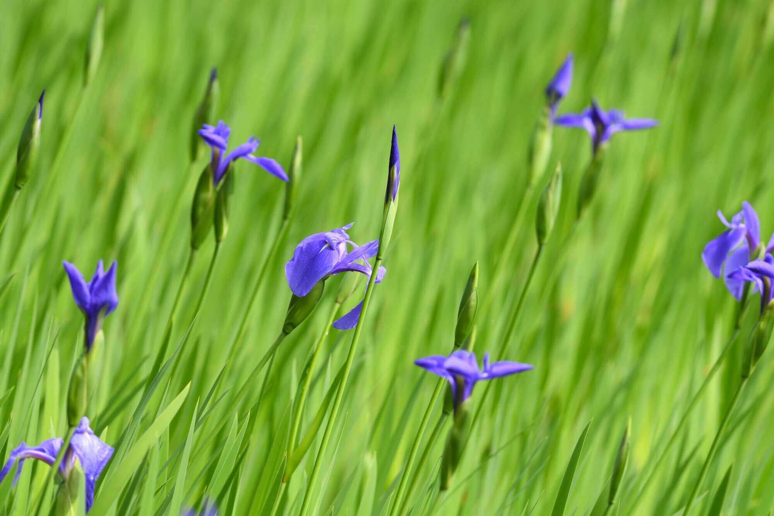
the green bud sheath at (28,145) width estimate: 1.7 centimetres.
the purple petal at (732,267) depth from viewpoint: 101.8 centimetres.
the drooping petal at (310,263) grasp width: 2.9 centimetres.
the green bud sheath at (28,145) measured length: 8.0 centimetres.
